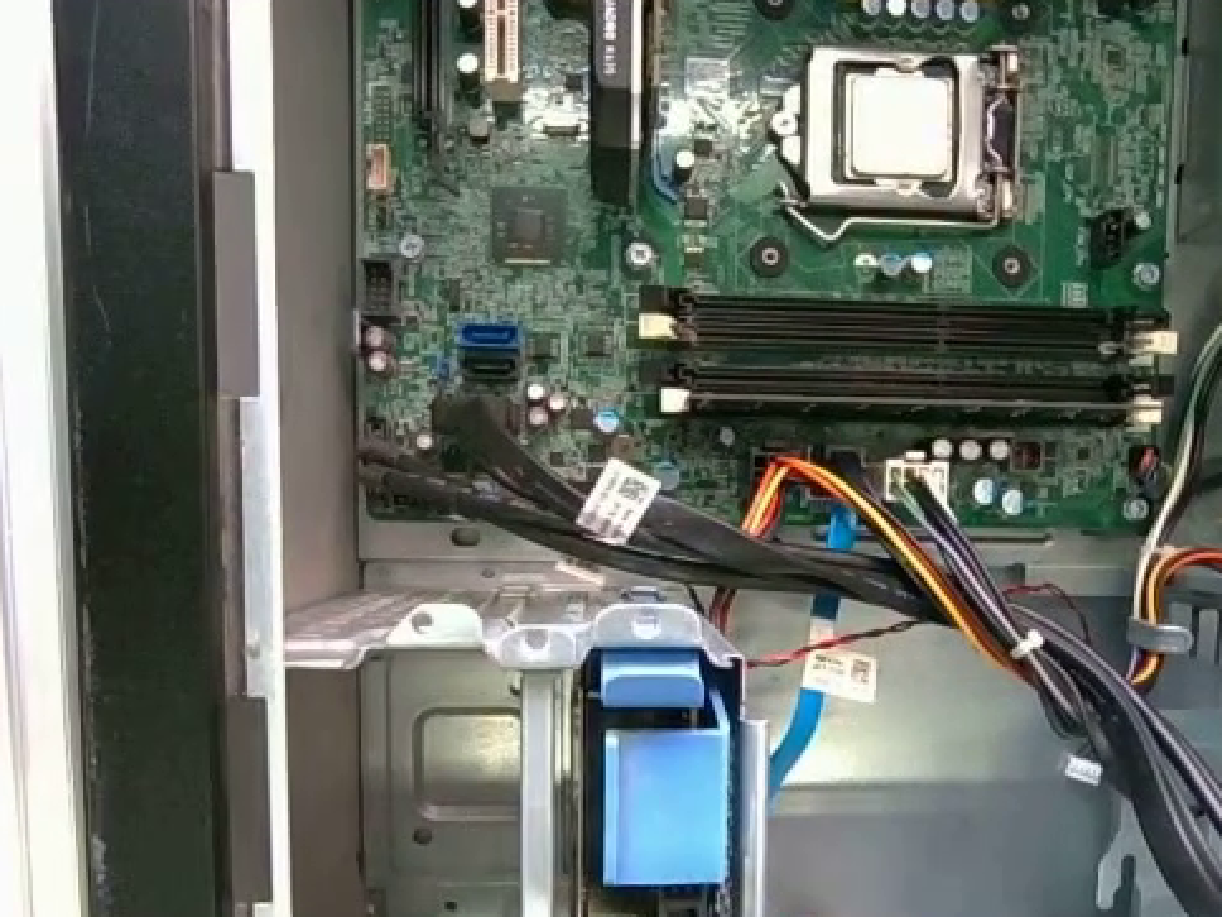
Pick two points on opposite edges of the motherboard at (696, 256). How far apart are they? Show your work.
Actual span: about 24.1 cm
Edges: (362, 256), (1162, 256)
Span in pixels = 1162 - 362 = 800 px
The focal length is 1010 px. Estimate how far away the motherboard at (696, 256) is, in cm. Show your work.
Distance = focal length * actual span / span in pixels = 1010 * 24.1 / 800 = 30.4 cm
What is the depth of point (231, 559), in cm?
14.5
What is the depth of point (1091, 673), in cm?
25.5
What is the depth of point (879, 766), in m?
0.335
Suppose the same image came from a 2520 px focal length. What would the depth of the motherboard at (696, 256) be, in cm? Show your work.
Distance = focal length * actual span / span in pixels = 2520 * 24.1 / 800 = 75.9 cm
